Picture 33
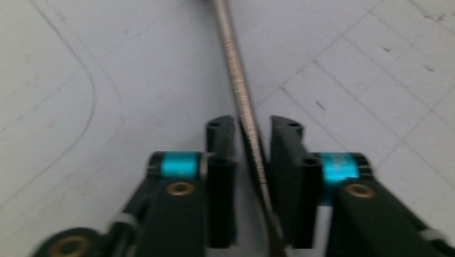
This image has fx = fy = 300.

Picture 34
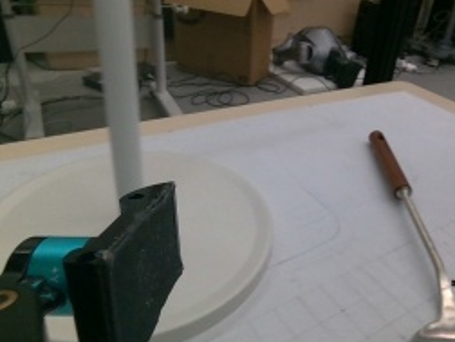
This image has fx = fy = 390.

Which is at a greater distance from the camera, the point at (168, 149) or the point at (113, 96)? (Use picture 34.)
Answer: the point at (168, 149)
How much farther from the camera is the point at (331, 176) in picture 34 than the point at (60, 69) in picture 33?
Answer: 265 mm
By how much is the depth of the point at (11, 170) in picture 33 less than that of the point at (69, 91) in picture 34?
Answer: 2021 mm
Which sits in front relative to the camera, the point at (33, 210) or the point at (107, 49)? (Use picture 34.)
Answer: the point at (107, 49)
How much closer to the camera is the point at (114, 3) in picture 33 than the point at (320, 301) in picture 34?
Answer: 121 mm
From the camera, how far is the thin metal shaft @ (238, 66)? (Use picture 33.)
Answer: 118 mm
